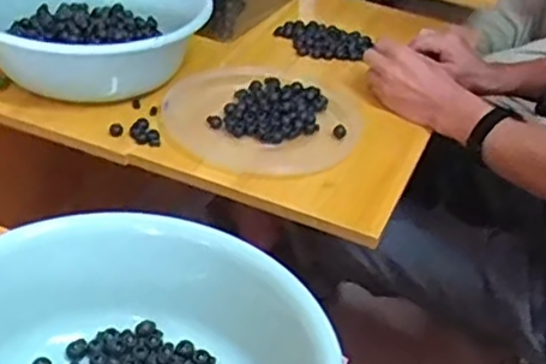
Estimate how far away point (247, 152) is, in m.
0.88
